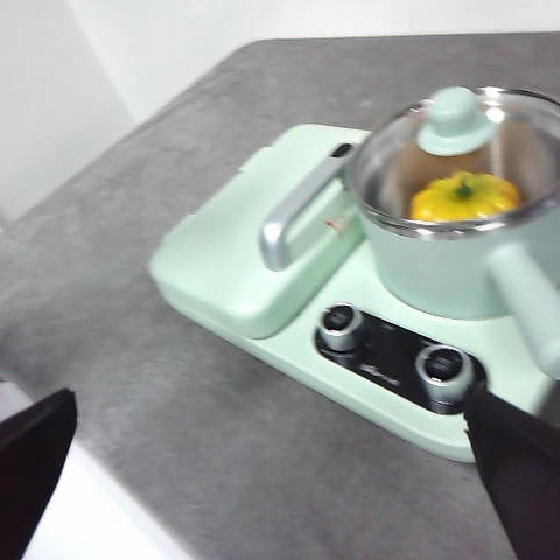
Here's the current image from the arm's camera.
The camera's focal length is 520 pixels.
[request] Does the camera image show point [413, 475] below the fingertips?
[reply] yes
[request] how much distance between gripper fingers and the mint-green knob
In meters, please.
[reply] 0.284
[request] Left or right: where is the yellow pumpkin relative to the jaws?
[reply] right
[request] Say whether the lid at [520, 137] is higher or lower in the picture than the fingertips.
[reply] higher
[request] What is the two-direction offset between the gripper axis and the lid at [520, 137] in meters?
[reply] right 0.185 / up 0.028
